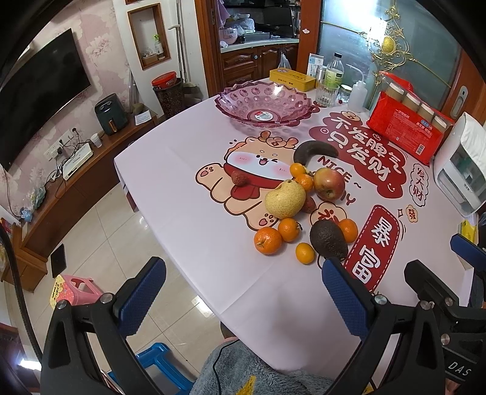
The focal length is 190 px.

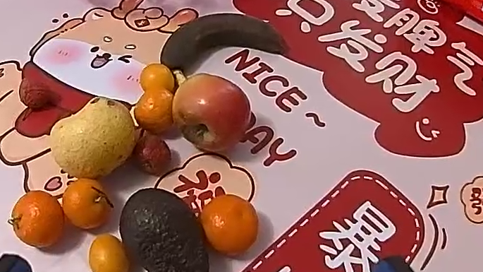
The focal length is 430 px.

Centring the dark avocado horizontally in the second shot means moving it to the right.
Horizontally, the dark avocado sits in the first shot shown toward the right.
